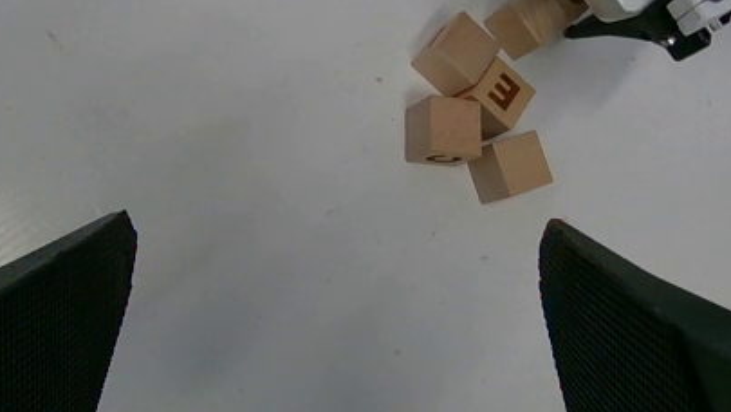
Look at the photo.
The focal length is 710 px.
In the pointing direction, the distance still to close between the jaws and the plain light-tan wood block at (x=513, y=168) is 5.8 inches.
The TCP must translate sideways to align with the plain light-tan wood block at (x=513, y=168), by 3.3 inches right.
